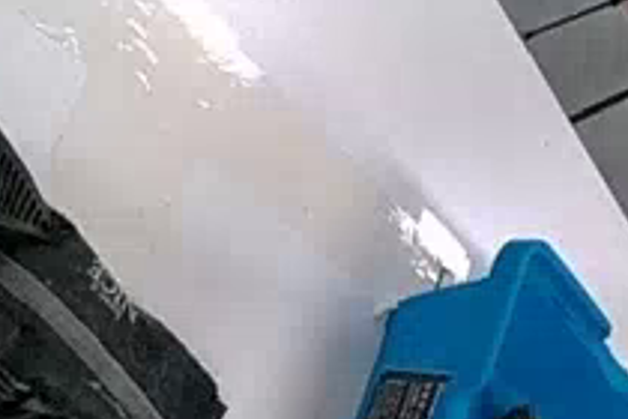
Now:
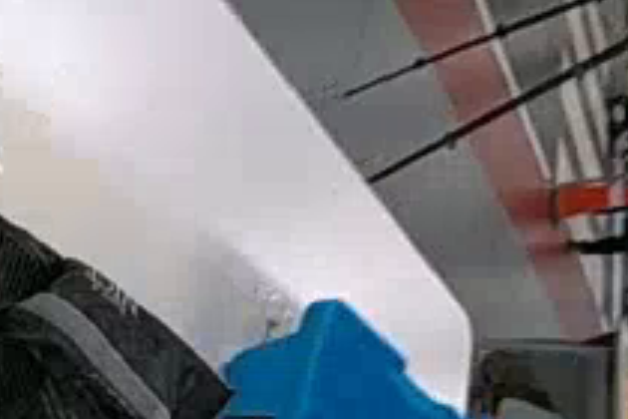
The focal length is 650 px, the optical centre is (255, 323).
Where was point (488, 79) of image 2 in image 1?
out of view
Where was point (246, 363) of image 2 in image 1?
[419, 310]
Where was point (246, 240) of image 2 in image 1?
[424, 169]
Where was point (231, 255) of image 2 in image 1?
[406, 185]
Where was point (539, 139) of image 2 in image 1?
out of view
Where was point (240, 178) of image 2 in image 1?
[424, 93]
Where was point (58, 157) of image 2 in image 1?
[218, 46]
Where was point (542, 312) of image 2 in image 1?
out of view
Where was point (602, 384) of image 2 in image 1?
out of view
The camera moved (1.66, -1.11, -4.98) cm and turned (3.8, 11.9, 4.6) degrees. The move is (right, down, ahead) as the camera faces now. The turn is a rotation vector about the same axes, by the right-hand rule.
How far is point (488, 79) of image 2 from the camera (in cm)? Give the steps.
Same point in image 1: out of view, so can't triangulate
Estimated depth ≈ 348.3 cm
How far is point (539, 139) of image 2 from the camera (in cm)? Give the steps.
Same point in image 1: out of view, so can't triangulate
Estimated depth ≈ 442.3 cm
